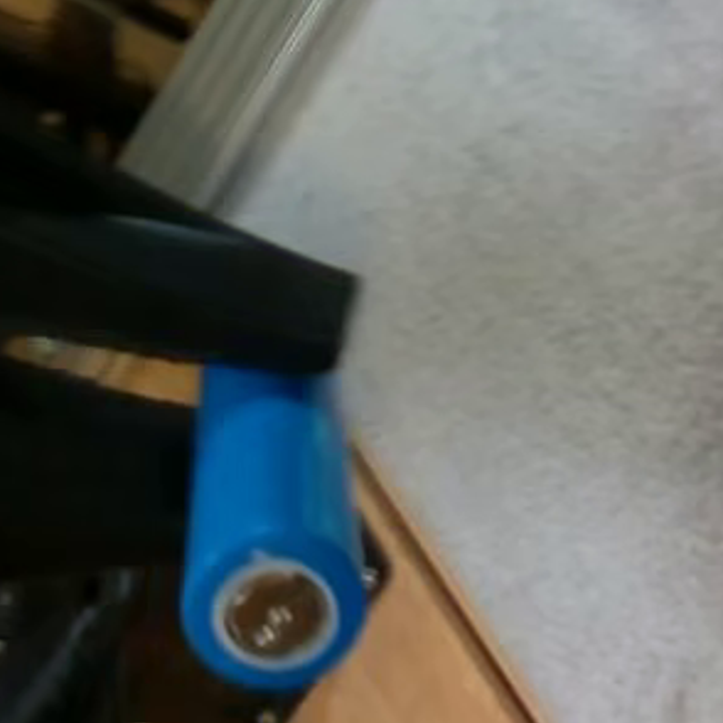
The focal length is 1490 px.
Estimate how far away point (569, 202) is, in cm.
52.1
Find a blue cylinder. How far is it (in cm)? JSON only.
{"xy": [274, 564], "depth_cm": 15.2}
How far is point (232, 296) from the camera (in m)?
0.184
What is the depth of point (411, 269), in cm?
57.4
